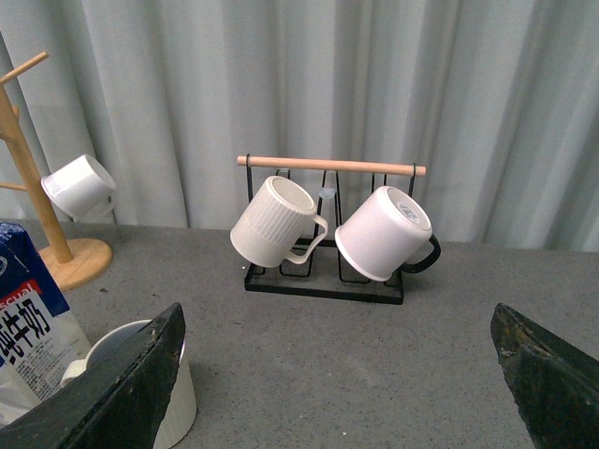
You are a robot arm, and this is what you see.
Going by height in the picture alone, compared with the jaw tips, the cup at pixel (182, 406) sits lower.
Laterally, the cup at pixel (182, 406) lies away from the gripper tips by 11.5 cm left.
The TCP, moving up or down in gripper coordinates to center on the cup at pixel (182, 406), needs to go 23.7 cm down.
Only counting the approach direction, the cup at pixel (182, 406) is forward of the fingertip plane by 13.3 cm.
